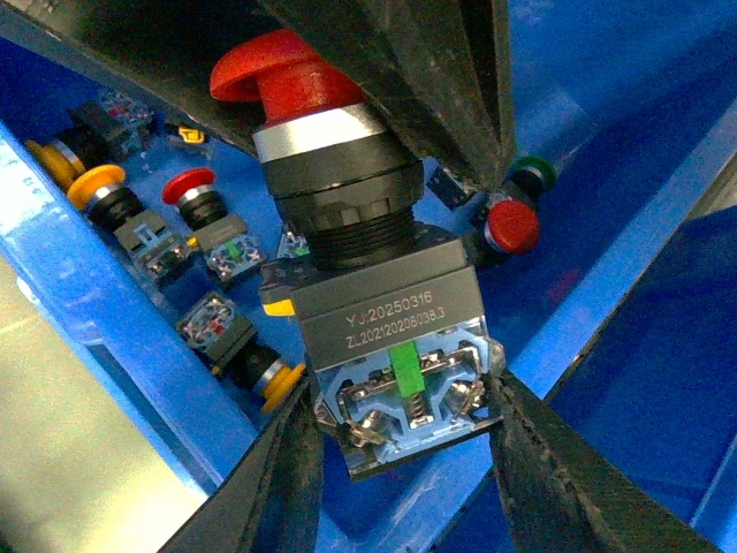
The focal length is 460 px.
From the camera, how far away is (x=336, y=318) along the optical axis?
0.079m

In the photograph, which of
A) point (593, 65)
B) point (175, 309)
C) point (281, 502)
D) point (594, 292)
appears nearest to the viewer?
point (281, 502)

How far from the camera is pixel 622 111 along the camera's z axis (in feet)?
1.459

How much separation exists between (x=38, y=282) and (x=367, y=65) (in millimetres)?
124

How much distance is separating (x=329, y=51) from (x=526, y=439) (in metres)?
0.067

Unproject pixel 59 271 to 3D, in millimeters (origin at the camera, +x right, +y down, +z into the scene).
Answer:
(-92, -3, 135)

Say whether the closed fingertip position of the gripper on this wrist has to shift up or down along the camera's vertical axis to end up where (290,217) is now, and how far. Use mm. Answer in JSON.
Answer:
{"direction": "up", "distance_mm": 34}

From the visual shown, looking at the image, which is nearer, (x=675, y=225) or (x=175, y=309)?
(x=675, y=225)

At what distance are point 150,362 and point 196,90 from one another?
0.275 ft

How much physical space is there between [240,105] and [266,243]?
0.816ft

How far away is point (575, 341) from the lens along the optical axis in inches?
6.99

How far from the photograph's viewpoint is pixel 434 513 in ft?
0.468

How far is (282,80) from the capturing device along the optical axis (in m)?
0.071

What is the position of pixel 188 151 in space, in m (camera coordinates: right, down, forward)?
(-0.133, -0.096, 0.336)

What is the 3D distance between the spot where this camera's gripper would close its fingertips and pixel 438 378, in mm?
15

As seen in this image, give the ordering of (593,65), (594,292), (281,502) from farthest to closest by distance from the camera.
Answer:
(593,65)
(594,292)
(281,502)

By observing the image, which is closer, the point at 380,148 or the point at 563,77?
the point at 380,148

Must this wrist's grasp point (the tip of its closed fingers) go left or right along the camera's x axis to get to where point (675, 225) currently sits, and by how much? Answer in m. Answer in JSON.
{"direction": "right", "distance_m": 0.138}

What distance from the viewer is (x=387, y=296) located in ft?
0.260

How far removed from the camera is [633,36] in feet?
1.326

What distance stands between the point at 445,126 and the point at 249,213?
285mm

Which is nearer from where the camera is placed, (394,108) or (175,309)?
(394,108)

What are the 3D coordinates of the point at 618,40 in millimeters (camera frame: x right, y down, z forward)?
(227, -220, 413)

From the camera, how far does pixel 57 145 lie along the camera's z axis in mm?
285

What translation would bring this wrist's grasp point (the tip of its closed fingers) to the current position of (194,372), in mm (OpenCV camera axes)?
(-60, 4, 35)

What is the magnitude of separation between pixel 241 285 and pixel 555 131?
34.2 cm

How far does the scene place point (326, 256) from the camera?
0.268ft
